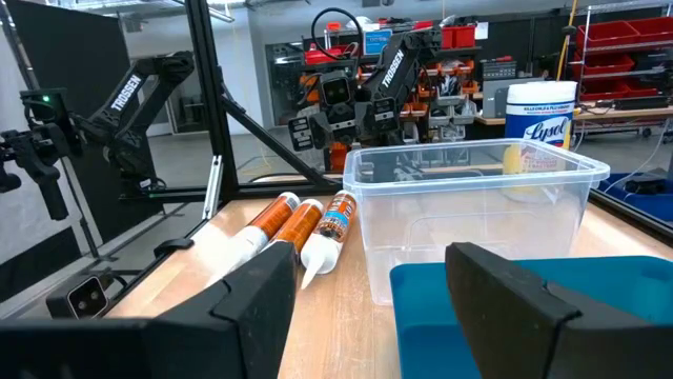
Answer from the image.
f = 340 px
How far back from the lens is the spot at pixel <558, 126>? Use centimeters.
About 57 cm from the camera.
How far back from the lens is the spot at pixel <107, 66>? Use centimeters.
About 261 cm from the camera.
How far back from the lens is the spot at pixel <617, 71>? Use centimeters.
About 355 cm from the camera.
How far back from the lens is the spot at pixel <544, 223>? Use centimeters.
About 33 cm from the camera.
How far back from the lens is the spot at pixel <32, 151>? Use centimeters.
About 61 cm from the camera.
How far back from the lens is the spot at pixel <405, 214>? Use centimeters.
About 34 cm from the camera.
